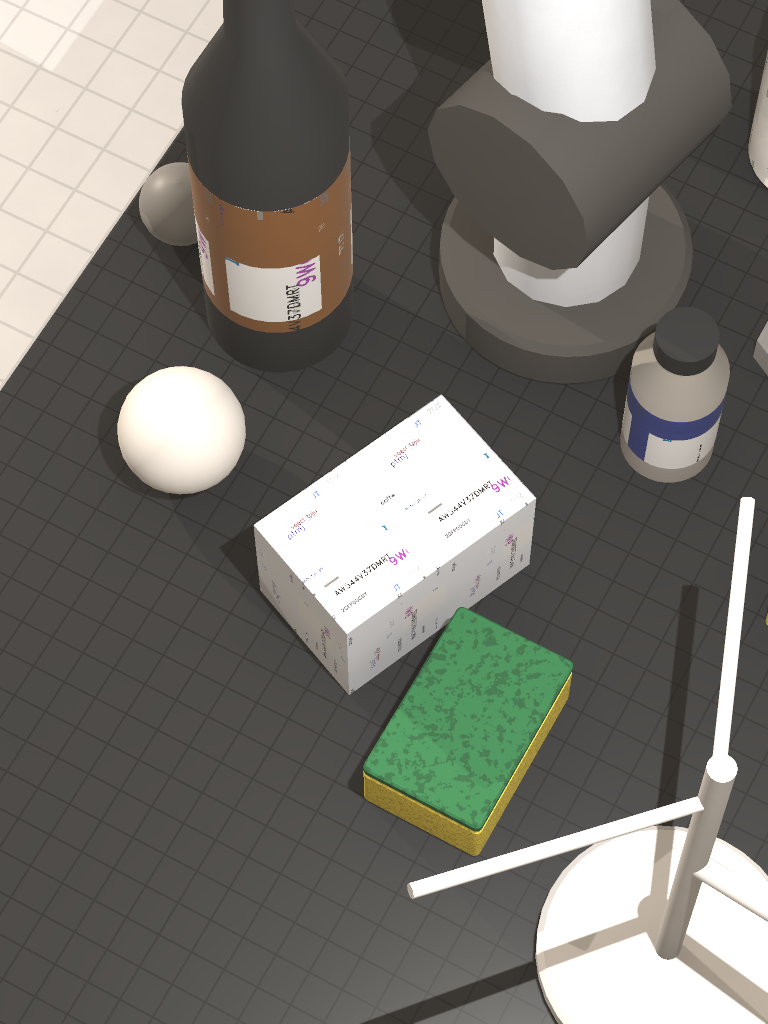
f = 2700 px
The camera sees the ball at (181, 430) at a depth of 1.29 m.
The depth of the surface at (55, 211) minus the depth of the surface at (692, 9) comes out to 0.80 m.
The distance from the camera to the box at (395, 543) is 1.25 m.
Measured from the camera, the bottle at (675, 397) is 1.27 m away.
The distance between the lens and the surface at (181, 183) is 1.37 m.
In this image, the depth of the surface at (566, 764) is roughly 1.28 m.
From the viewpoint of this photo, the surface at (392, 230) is 1.41 m away.
